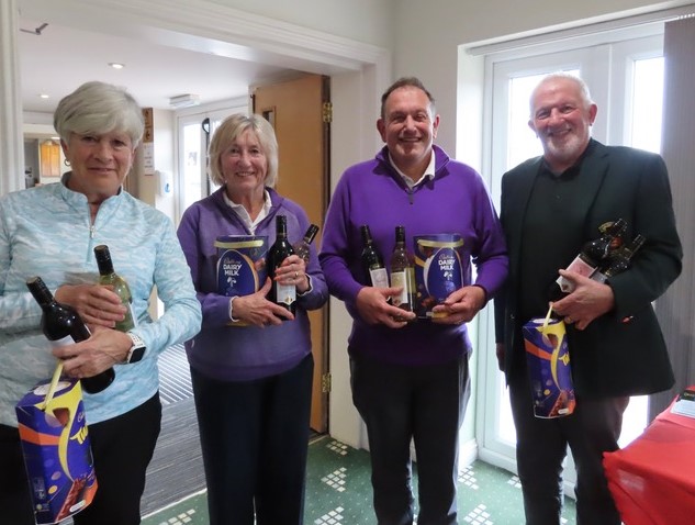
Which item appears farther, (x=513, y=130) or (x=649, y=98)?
(x=513, y=130)

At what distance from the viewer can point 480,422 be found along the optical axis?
270cm

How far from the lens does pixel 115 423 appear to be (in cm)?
121

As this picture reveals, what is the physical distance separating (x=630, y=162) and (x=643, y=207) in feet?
0.42

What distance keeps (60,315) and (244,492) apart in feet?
2.62

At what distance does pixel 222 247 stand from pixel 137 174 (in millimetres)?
4519

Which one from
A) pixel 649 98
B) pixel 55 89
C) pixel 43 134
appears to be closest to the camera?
pixel 649 98

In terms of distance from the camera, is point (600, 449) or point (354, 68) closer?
point (600, 449)

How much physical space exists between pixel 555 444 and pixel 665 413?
1.00 ft

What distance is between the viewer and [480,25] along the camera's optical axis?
2.27m

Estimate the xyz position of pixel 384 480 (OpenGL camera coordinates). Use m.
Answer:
(0.12, -0.67, -1.68)

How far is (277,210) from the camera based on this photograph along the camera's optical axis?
1.60 metres

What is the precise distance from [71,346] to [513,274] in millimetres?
1161

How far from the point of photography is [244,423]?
1529 millimetres

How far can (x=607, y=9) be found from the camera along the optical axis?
1925 millimetres

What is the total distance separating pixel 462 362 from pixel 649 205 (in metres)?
0.66

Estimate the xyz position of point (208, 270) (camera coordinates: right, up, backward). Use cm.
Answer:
(-39, -2, -153)

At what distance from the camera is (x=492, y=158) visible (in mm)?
2527

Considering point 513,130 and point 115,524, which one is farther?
point 513,130

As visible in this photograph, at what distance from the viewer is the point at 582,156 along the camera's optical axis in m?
1.52

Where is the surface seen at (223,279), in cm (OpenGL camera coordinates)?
(-32, -4, -142)

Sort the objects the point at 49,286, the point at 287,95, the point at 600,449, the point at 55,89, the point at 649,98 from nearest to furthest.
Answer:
the point at 49,286 < the point at 600,449 < the point at 649,98 < the point at 287,95 < the point at 55,89

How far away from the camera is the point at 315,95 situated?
2.83m
